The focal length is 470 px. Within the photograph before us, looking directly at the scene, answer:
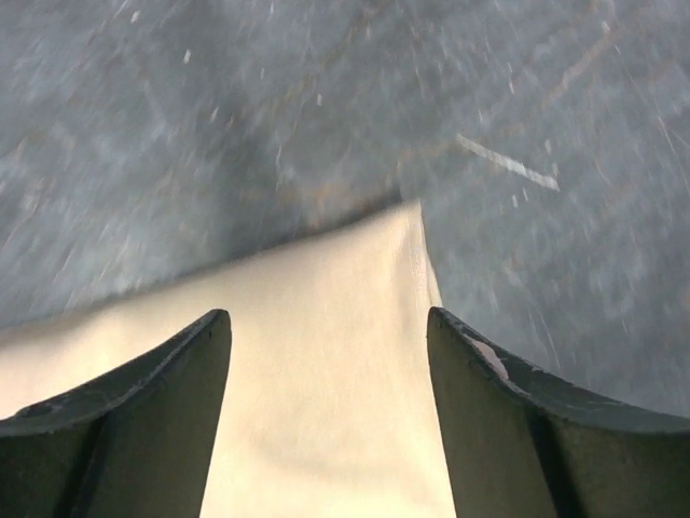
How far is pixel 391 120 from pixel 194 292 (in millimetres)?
132

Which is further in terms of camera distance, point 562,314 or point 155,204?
point 562,314

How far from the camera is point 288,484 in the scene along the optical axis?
0.880 ft

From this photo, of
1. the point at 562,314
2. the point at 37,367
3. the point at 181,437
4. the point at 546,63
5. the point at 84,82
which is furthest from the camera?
the point at 562,314

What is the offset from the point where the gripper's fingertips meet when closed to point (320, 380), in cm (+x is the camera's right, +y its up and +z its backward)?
(-0.8, -4.8, -10.9)

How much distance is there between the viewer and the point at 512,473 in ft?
0.258

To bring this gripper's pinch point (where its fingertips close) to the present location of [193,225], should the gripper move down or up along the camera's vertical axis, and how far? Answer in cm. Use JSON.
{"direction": "up", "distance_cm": 3.6}

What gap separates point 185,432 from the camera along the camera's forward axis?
101 millimetres

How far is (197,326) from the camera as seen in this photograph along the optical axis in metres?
0.123

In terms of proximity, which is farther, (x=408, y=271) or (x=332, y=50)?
(x=408, y=271)

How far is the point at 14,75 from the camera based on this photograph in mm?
194

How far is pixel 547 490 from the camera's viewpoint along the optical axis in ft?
0.217

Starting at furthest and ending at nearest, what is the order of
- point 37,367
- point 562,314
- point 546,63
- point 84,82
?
point 562,314 → point 546,63 → point 37,367 → point 84,82

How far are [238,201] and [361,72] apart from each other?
3.42 inches

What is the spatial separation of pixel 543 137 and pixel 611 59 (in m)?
0.057

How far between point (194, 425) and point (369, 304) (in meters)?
0.157

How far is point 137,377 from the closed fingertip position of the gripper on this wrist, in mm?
69

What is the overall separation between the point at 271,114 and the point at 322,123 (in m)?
0.025

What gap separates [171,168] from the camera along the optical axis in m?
0.217

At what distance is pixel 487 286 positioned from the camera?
271mm

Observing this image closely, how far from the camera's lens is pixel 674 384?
324mm

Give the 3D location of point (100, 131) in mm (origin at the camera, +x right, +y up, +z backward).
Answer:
(-110, 58, -206)

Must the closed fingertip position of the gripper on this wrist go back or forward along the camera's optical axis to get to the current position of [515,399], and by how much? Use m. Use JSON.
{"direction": "back", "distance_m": 0.070}

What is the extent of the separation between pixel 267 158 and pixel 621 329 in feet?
0.809

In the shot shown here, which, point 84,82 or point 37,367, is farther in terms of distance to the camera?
point 37,367

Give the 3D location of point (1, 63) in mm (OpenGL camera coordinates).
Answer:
(-145, 83, -191)

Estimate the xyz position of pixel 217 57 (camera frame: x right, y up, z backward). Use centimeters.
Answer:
(-5.9, 9.2, -21.1)
